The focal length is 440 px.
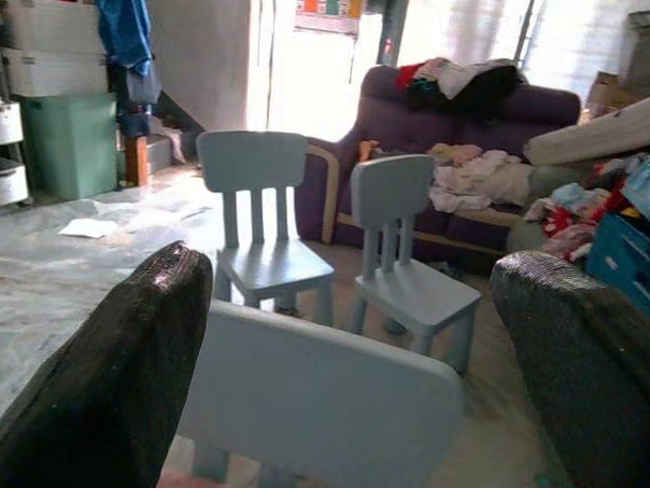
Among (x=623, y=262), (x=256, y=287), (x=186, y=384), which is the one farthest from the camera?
(x=256, y=287)

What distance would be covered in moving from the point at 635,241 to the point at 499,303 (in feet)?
3.550

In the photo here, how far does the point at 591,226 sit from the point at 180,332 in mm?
1375

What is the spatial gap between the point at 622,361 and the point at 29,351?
1569 mm

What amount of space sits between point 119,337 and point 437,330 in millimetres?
1196

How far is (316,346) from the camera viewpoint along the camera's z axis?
1.558 ft

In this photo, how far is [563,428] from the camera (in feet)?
0.269

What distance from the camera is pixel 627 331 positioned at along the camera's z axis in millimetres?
68

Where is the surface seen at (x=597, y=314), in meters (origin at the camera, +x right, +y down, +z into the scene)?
(0.044, 0.011, 0.072)

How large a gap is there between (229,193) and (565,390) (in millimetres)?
1345

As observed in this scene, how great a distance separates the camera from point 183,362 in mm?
84

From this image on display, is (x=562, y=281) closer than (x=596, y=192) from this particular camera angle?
Yes

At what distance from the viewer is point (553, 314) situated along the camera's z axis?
0.080m

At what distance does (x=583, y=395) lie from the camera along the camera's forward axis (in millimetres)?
74

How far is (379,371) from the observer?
465 mm

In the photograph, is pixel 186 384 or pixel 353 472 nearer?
pixel 186 384

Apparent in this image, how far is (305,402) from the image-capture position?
49.6 centimetres

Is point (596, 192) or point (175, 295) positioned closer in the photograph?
point (175, 295)

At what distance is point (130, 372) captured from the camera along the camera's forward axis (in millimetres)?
63

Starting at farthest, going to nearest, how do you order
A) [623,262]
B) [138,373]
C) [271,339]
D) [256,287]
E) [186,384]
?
1. [256,287]
2. [623,262]
3. [271,339]
4. [186,384]
5. [138,373]

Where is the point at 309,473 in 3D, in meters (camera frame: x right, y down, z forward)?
(-0.019, 0.273, 0.526)

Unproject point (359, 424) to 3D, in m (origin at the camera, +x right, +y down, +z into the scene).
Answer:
(0.038, 0.200, 0.488)

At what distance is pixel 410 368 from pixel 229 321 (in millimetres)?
203
